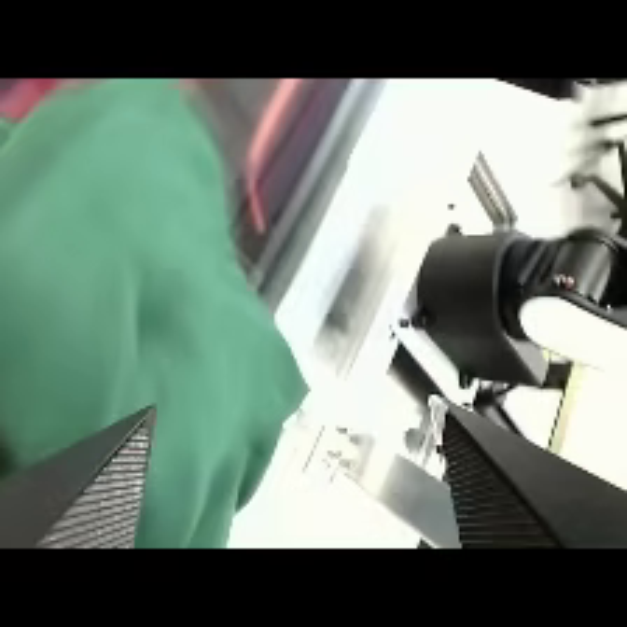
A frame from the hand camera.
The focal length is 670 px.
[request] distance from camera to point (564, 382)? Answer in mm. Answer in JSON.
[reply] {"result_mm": 835}
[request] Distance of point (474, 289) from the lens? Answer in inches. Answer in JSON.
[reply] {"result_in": 21.0}
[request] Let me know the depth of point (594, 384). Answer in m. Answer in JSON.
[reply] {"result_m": 0.782}
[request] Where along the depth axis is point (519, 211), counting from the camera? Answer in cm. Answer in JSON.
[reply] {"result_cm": 73.4}
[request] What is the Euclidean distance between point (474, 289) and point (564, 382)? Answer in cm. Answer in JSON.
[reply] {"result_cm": 37.2}
